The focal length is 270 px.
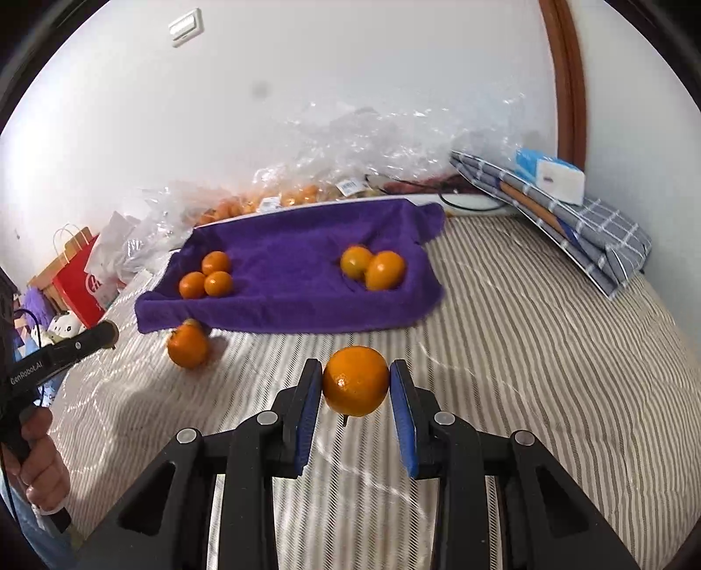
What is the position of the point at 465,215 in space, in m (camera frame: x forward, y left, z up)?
(0.365, -0.162, 0.124)

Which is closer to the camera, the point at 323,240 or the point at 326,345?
the point at 326,345

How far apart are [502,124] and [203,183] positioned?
0.675 meters

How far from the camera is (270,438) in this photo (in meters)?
0.070

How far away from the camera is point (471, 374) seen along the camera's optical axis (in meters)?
0.181

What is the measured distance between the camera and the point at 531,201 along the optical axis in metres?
0.265

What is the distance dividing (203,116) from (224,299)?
1.638ft

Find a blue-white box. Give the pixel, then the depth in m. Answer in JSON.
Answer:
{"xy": [552, 176], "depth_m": 0.286}

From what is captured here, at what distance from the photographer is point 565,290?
0.222 meters

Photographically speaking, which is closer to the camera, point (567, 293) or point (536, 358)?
point (536, 358)

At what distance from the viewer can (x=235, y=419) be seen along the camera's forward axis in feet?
0.589

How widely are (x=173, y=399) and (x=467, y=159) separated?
47.6cm

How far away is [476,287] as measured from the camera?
0.820 ft

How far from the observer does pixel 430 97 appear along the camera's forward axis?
404 mm

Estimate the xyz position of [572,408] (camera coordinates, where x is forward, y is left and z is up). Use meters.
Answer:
(0.135, -0.157, -0.079)

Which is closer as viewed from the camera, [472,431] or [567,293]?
[472,431]

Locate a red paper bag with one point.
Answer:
(81, 281)

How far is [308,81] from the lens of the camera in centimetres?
39.7

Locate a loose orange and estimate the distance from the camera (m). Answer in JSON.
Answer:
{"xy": [187, 344], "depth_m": 0.210}

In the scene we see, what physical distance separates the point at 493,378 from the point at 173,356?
0.899ft
